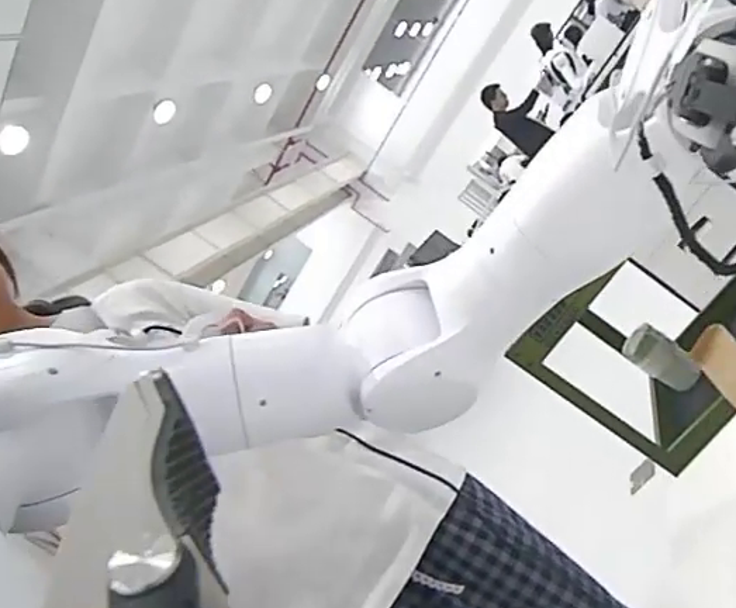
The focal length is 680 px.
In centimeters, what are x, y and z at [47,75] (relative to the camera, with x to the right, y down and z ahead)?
(-195.0, -141.0, 472.6)

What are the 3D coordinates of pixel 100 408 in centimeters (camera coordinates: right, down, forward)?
(-18.3, 7.3, 52.1)

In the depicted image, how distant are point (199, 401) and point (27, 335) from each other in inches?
5.81

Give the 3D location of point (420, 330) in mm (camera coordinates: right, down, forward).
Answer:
(35, 18, 493)

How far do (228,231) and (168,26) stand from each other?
1.807m

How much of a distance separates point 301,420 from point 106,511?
429 mm

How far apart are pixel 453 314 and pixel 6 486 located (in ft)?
0.998

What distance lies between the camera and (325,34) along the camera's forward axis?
253.76 inches

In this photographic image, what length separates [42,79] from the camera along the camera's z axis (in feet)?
15.525

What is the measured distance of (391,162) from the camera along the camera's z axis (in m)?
6.504

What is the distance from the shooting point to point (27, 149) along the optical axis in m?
4.960

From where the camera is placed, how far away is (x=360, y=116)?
6730mm

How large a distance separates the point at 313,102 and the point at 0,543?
678.3 cm

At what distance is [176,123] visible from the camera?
5.823 m

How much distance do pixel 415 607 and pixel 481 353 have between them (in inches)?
16.02

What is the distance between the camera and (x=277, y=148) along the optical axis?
6.828 meters

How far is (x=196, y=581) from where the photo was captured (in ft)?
0.278

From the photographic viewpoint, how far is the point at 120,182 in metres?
5.809
